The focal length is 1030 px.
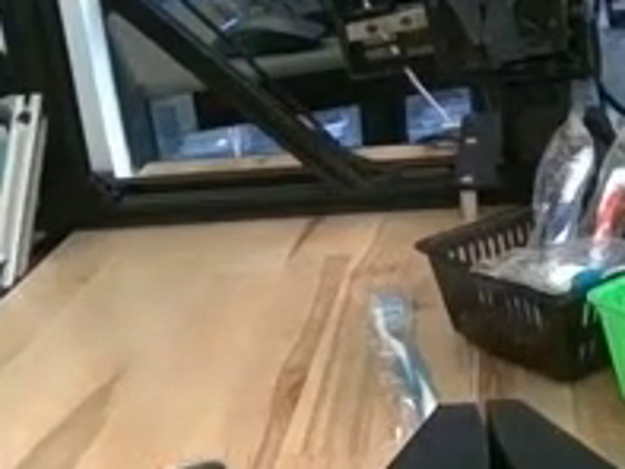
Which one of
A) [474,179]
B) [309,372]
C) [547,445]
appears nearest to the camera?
[547,445]

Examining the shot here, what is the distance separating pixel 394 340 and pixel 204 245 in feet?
0.809

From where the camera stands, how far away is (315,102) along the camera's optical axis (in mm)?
1106

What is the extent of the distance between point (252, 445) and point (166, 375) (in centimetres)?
10.0

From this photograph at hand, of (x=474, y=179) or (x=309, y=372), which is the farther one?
(x=474, y=179)

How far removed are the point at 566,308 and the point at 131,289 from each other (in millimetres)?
327

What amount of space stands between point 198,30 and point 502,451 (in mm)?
754

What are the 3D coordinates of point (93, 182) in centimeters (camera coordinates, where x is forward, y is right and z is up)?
(82.5, -16.9, 4.0)

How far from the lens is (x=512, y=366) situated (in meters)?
0.513

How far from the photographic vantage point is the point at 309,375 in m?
0.539

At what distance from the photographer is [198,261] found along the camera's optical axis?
0.728m

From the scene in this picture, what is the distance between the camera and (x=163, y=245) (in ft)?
2.545

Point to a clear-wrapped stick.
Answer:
[401, 362]

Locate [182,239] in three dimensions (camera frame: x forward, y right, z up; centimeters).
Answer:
(77.8, -9.4, -0.4)

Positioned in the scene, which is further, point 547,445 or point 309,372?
point 309,372

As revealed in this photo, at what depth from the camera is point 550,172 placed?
1.873 ft

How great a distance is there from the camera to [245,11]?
1.209 meters

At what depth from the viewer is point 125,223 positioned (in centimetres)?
82.6
